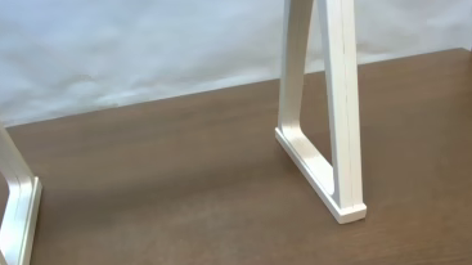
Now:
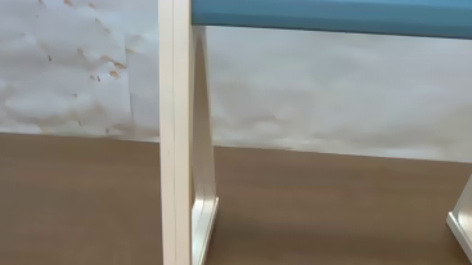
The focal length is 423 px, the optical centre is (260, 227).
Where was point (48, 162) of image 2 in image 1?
out of view
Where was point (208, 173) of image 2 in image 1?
[13, 155]
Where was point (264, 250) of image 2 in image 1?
[96, 217]
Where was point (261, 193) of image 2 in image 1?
[88, 160]
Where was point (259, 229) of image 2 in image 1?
[88, 198]
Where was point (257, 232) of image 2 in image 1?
[87, 201]
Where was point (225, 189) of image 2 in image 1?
[47, 166]
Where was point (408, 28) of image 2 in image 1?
out of view
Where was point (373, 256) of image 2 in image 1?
[208, 191]
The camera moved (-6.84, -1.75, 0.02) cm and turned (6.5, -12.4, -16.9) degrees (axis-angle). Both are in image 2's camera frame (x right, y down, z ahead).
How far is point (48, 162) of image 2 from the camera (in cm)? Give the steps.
Same point in image 1: out of view, so can't triangulate
Depth by eye ~ 55.9 cm
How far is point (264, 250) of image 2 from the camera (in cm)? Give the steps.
Same point in image 1: (96, 217)
Lens distortion: small
Corrected for the turn = (96, 217) rotated by (-6.5, 12.4, 16.9) degrees = (196, 232)
Shift in x = 196 - 264 = -68 px
Pixels from centre = 196 - 260 = -64 px
Depth = (focal length * move right - pixels from centre * move ahead) / shift = (423 * (-6.84) - (-64) * 0.02) / (-68) = (-2893.32 - (-1.28)) / (-68) = -2892.04 / (-68) = 42.5 cm
